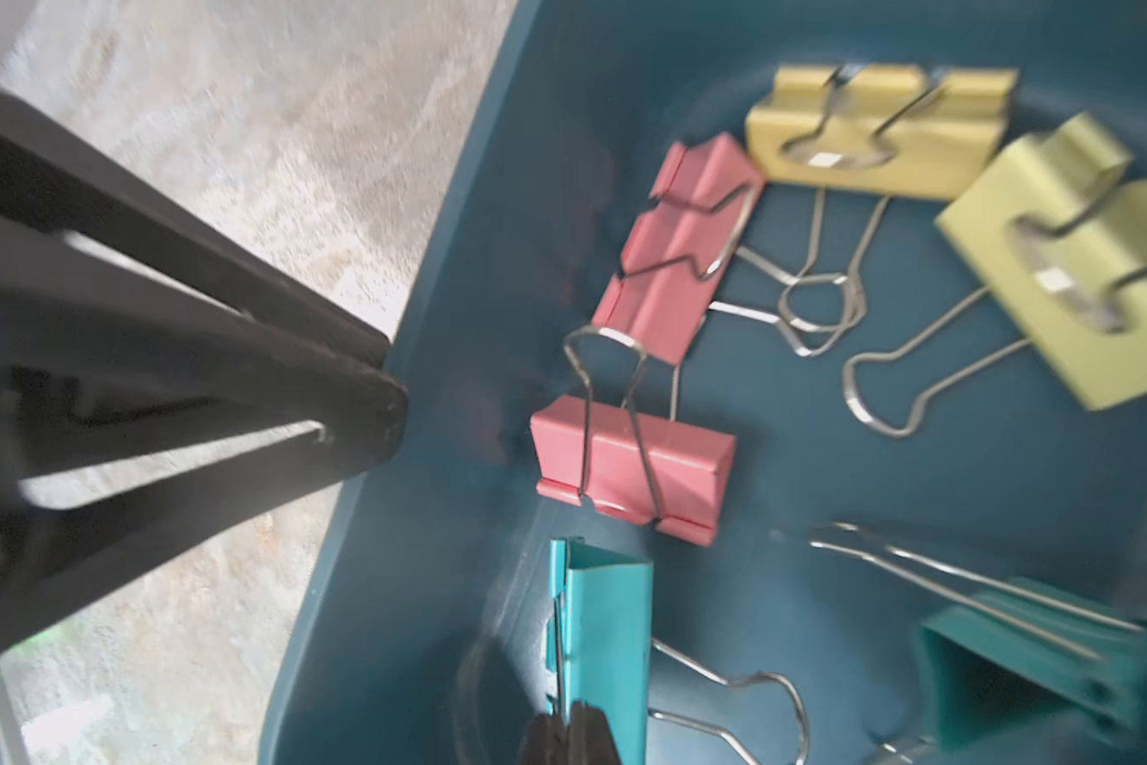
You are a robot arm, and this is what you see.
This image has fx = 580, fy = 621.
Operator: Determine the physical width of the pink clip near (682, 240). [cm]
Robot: roughly 2.6 cm
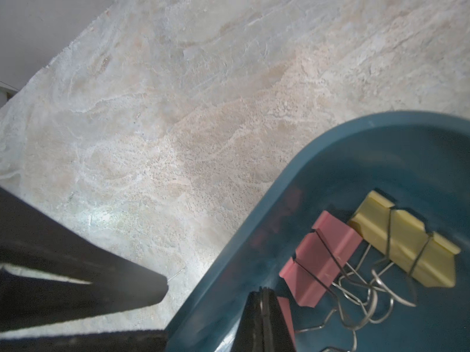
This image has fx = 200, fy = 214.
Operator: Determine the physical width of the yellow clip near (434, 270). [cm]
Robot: roughly 2.6 cm
